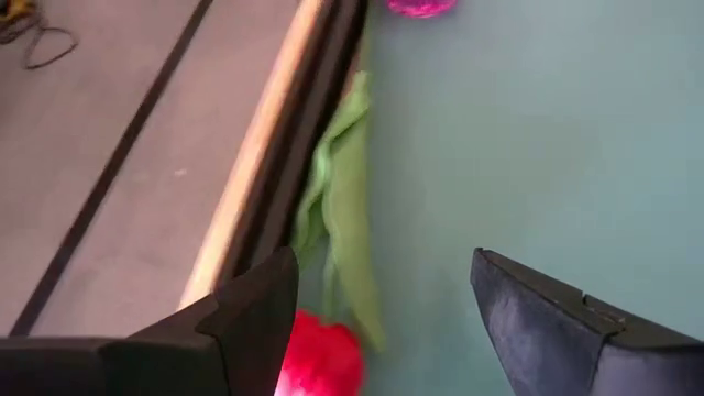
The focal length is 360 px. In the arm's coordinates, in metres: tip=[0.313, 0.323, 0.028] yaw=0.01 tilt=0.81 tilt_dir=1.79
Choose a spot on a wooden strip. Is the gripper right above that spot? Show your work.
Wooden strip: at (257, 134)
Where the gripper would land: (397, 282)
Offset right in the image ≈ -0.055 m
Offset up in the image ≈ 0.063 m
Image right, in the arm's axes = (cos(yaw), sin(yaw)) = (cos(0.01), sin(0.01)) = (1.000, 0.010)
Image up, in the arm's axes = (-sin(yaw), cos(yaw)) = (-0.010, 1.000)
Move = offset right × image right + offset up × image up = -0.055 × (1.000, 0.010) + 0.063 × (-0.010, 1.000) = (-0.056, 0.062) m
Goal = tip + move = (0.313, 0.323) + (-0.056, 0.062) = (0.257, 0.385) m
Length of the move = √((-0.056)² + 0.062²) = 0.084 m
Lined up (within 0.02 m)? 0.084 ≥ 0.02, so no
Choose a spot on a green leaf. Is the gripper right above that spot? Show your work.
Green leaf: at (343, 209)
Where the gripper would land: (397, 282)
Offset right in the image ≈ -0.016 m
Offset up in the image ≈ 0.022 m
Image right, in the arm's axes = (cos(yaw), sin(yaw)) = (cos(0.01), sin(0.01)) = (1.000, 0.010)
Image up, in the arm's axes = (-sin(yaw), cos(yaw)) = (-0.010, 1.000)
Move = offset right × image right + offset up × image up = -0.016 × (1.000, 0.010) + 0.022 × (-0.010, 1.000) = (-0.016, 0.022) m
Goal = tip + move = (0.313, 0.323) + (-0.016, 0.022) = (0.297, 0.345) m
Length of the move = √((-0.016)² + 0.022²) = 0.027 m
Lined up (within 0.02 m)? 0.027 ≥ 0.02, so no
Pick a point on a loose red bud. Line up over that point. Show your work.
Loose red bud: at (320, 360)
Where the gripper would land: (397, 282)
Offset right in the image ≈ -0.020 m
Offset up in the image ≈ -0.027 m
Image right, in the arm's axes = (cos(yaw), sin(yaw)) = (cos(0.01), sin(0.01)) = (1.000, 0.010)
Image up, in the arm's axes = (-sin(yaw), cos(yaw)) = (-0.010, 1.000)
Move = offset right × image right + offset up × image up = -0.020 × (1.000, 0.010) + (-0.027) × (-0.010, 1.000) = (-0.020, -0.027) m
Goal = tip + move = (0.313, 0.323) + (-0.020, -0.027) = (0.293, 0.296) m
Length of the move = √((-0.020)² + (-0.027)²) = 0.034 m
Lined up before moving (within 0.02 m)? 0.034 ≥ 0.02, so no
